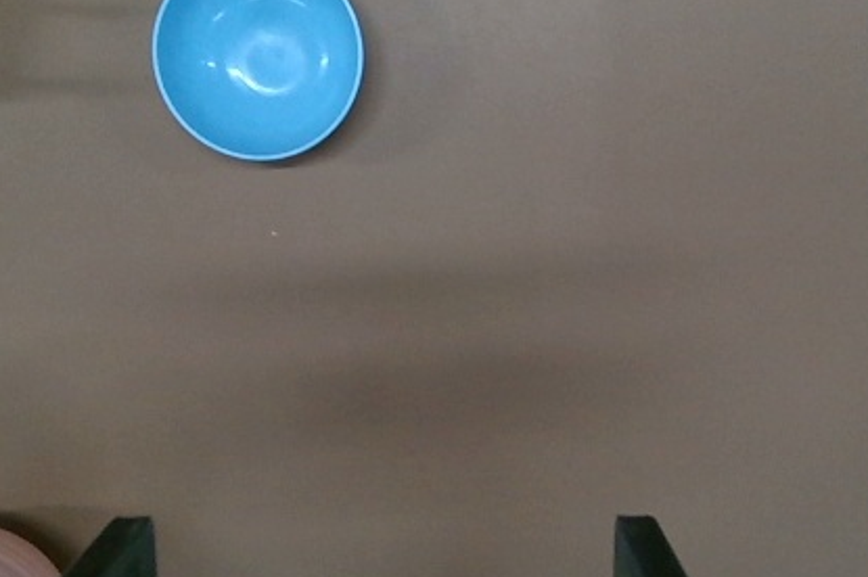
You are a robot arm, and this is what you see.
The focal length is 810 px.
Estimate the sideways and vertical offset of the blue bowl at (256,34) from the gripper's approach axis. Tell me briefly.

Go 11.3 centimeters to the left and 16.1 centimeters up.

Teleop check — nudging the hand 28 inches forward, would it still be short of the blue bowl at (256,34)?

no

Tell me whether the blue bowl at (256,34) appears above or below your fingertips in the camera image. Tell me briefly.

The blue bowl at (256,34) appears above the fingertips in the camera image.

